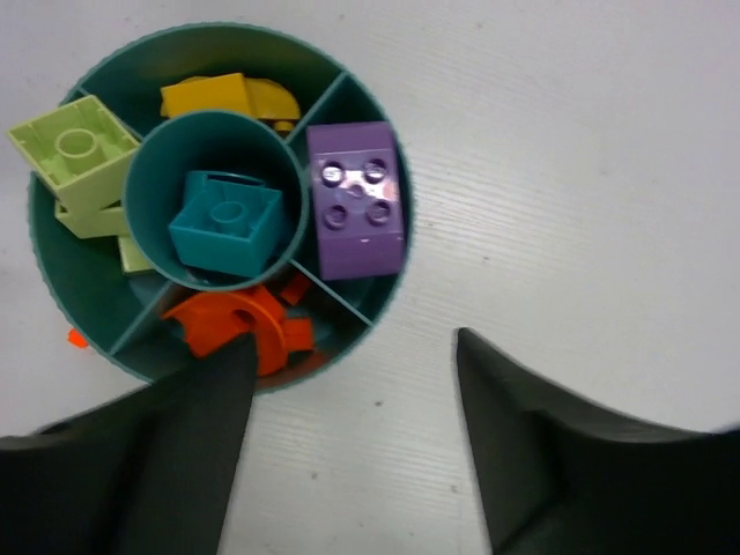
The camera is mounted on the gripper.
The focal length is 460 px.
How wide does the hand have to open to take the purple brick?
Options: 5 centimetres | 3 centimetres | 2 centimetres | 1 centimetre
-> 3 centimetres
Next, the distance between the purple brick located at column 359, row 199 and the dish located at column 289, row 52.
Options: 11 centimetres | 4 centimetres | 5 centimetres | 7 centimetres
-> 7 centimetres
What is the longest dimension of the purple brick?
Options: 6 centimetres | 55 centimetres | 13 centimetres | 26 centimetres
-> 6 centimetres
